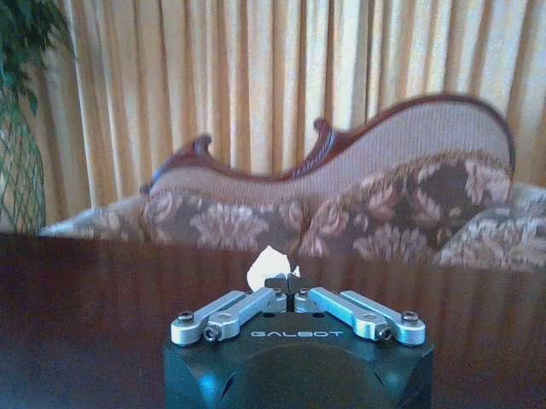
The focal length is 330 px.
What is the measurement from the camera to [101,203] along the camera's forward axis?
2.350 meters

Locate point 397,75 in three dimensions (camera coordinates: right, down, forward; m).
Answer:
(0.727, -0.753, 1.899)

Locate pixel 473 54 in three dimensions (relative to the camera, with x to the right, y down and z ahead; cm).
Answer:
(110.6, -82.5, 179.6)

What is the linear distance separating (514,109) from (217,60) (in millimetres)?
1699

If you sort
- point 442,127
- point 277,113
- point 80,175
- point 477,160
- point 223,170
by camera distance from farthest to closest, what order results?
point 80,175
point 277,113
point 223,170
point 442,127
point 477,160

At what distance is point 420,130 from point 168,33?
5.203 ft

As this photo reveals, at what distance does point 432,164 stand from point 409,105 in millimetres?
349

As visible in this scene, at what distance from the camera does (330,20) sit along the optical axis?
1.824m

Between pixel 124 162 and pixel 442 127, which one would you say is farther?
pixel 124 162

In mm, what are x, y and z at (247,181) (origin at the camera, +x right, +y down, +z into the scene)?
(-105, -118, 1590)

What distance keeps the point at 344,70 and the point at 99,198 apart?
72.46 inches

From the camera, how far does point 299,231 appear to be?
1.376m

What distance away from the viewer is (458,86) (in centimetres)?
183.7

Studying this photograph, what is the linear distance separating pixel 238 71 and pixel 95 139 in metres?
1.097

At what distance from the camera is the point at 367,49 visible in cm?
185.0

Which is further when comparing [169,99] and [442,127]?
[169,99]

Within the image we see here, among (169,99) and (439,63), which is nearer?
(439,63)

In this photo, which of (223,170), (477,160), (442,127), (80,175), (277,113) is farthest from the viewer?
(80,175)

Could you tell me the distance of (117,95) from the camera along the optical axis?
7.132ft

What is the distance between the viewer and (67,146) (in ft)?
7.561

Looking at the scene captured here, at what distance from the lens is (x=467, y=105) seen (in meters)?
1.360

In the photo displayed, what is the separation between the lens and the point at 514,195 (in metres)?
1.164

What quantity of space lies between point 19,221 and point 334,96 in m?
1.922
